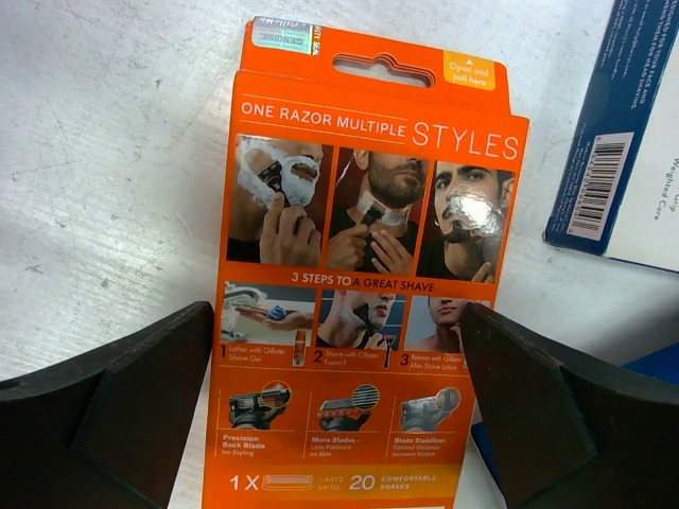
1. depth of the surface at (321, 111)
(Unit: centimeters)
Approximately 12.2 centimeters.
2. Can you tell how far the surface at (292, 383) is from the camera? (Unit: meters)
Approximately 0.137 meters.
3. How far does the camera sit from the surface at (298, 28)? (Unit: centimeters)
Approximately 14.2 centimeters.
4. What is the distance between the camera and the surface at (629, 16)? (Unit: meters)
Approximately 0.150 meters.
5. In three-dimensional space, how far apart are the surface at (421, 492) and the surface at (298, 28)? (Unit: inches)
Approximately 6.8 inches.
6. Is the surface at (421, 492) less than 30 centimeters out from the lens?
Yes.
